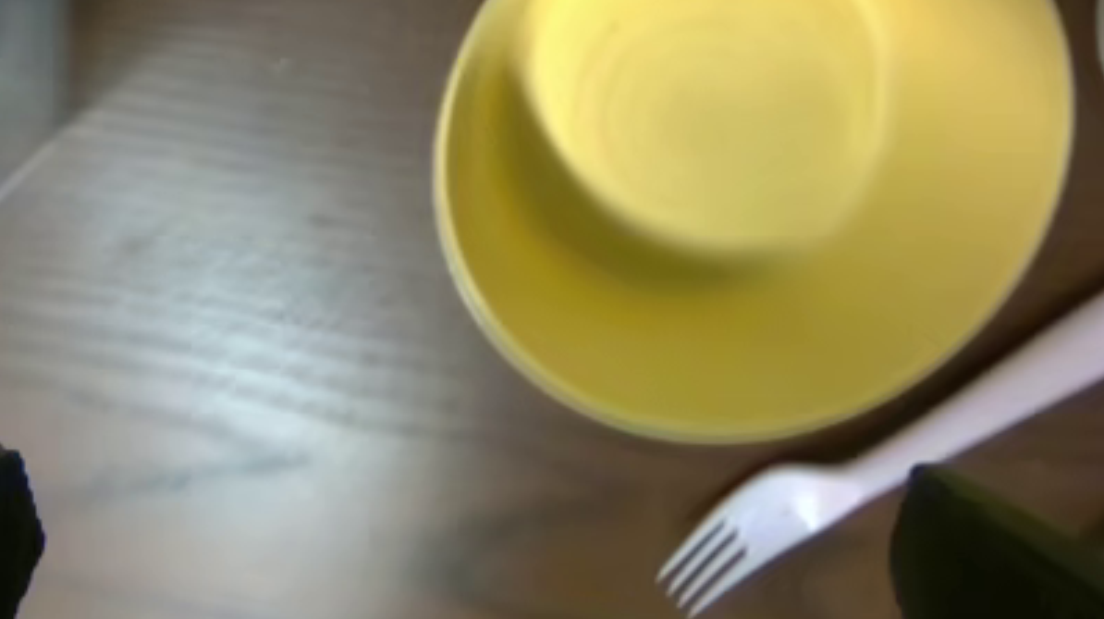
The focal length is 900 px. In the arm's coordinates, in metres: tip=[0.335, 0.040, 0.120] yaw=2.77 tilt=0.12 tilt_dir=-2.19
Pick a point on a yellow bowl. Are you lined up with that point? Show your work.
Yellow bowl: pixel (755, 120)
Spot straight below the gripper: (438, 250)
Error right in the image ≈ 0.076 m
Error up in the image ≈ 0.015 m
Image right, in the arm's axes = (cos(yaw), sin(yaw)) = (cos(2.77), sin(2.77)) = (-0.932, 0.363)
Image up, in the arm's axes = (-sin(yaw), cos(yaw)) = (-0.363, -0.932)
Move = error right × image right + error up × image up = 0.076 × (-0.932, 0.363) + 0.015 × (-0.363, -0.932) = (-0.076, 0.014) m
Target = tip + move = (0.335, 0.040) + (-0.076, 0.014) = (0.259, 0.054) m
Length of the move = √((-0.076)² + 0.014²) = 0.077 m
Lined up (within 0.02 m)? 0.077 ≥ 0.02, so no
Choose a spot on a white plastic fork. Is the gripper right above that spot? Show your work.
White plastic fork: pixel (794, 498)
Spot straight below the gripper: (438, 250)
Error right in the image ≈ 0.098 m
Error up in the image ≈ -0.092 m
Image right, in the arm's axes = (cos(yaw), sin(yaw)) = (cos(2.77), sin(2.77)) = (-0.932, 0.363)
Image up, in the arm's axes = (-sin(yaw), cos(yaw)) = (-0.363, -0.932)
Move = error right × image right + error up × image up = 0.098 × (-0.932, 0.363) + (-0.092) × (-0.363, -0.932) = (-0.058, 0.121) m
Target = tip + move = (0.335, 0.040) + (-0.058, 0.121) = (0.277, 0.161) m
Length of the move = √((-0.058)² + 0.121²) = 0.134 m
Lined up (within 0.02 m)? 0.134 ≥ 0.02, so no
